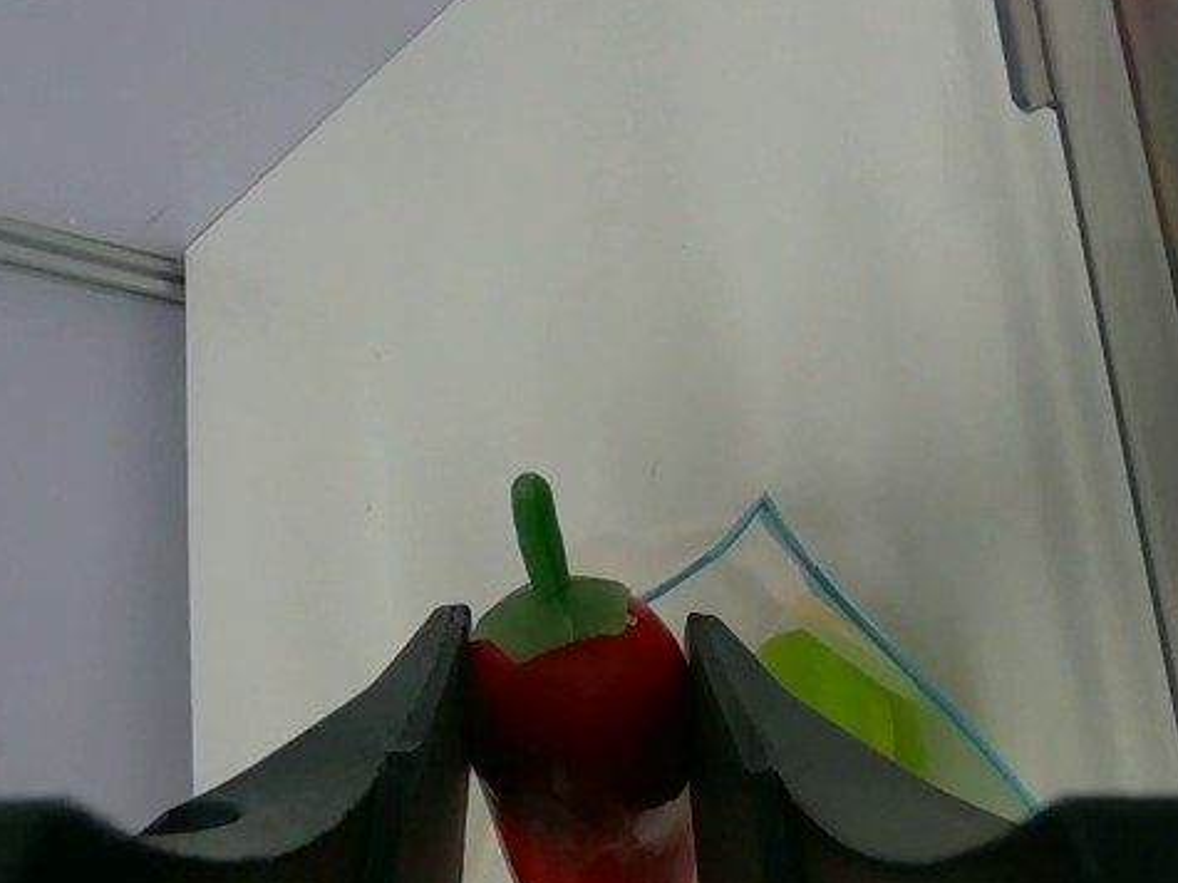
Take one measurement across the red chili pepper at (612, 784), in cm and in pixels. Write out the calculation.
Physical size ≈ 2.8 cm
Edges: (488, 795), (686, 779)
Size in pixels = √((686 − 488)² + (795 − 779)²) = 199 px
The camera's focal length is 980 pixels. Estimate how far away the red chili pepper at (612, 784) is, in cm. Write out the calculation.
Distance = focal length × physical size / size in pixels = 980 × 2.8 / 199 = 13.8 cm
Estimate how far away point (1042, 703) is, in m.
0.301
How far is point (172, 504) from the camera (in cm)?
78.6
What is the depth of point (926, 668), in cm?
32.8
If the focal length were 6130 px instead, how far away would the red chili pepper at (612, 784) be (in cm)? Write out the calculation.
Distance = focal length × physical size / size in pixels = 6130 × 2.8 / 199 = 86.3 cm
